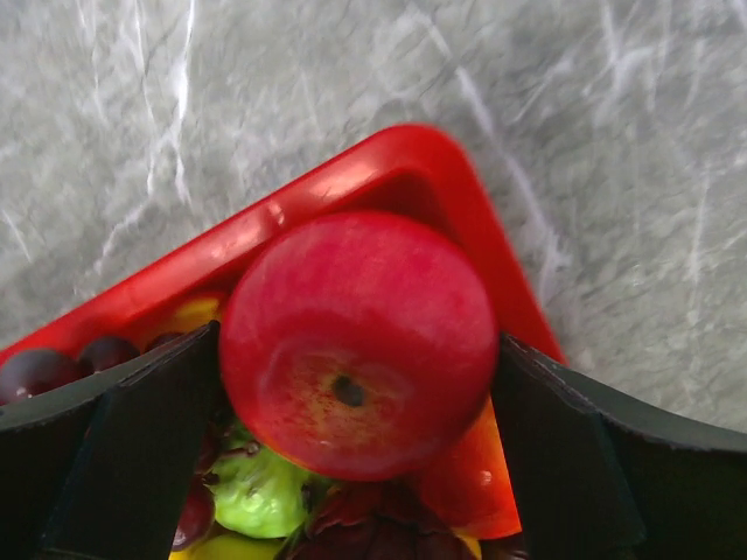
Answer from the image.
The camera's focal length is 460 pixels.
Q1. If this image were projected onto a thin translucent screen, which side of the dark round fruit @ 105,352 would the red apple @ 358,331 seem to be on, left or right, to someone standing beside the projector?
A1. right

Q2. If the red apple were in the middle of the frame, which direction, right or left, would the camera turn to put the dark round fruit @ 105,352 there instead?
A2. left

